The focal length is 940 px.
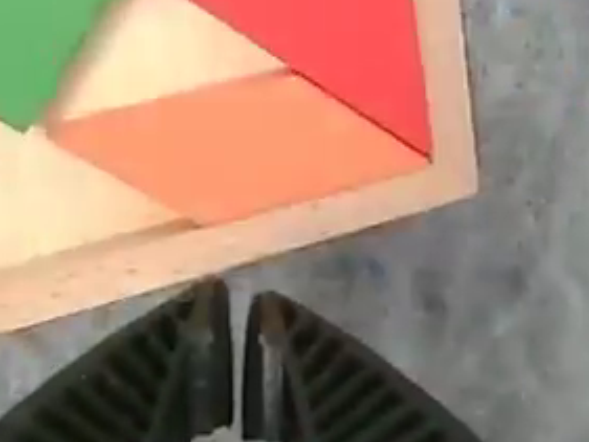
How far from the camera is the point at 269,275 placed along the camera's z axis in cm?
20.3

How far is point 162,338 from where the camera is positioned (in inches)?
4.66

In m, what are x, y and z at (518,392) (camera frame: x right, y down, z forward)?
(0.055, 0.042, 0.233)

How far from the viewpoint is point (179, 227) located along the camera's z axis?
0.187m

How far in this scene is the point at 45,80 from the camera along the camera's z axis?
166mm

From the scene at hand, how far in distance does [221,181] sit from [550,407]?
109 millimetres

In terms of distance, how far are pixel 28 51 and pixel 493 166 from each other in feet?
0.340

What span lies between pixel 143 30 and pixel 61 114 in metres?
0.022

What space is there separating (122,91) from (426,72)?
60 mm

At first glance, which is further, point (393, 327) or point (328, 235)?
point (393, 327)

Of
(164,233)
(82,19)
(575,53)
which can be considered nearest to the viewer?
(82,19)

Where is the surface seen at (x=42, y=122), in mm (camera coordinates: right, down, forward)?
(-46, -18, 174)

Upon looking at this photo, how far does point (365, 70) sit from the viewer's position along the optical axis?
18.3 cm

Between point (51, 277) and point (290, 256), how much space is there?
0.166ft

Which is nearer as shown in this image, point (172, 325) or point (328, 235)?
point (172, 325)

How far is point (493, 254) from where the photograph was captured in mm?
218

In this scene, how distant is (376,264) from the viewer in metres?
0.210

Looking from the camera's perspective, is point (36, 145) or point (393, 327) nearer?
point (36, 145)

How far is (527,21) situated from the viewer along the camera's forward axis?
0.201 metres

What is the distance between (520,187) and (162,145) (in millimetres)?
85

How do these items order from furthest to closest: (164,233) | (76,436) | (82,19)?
(164,233), (82,19), (76,436)

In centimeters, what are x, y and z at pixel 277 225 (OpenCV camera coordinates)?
(-0.3, 0.1, 19.0)

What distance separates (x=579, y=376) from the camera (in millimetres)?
237
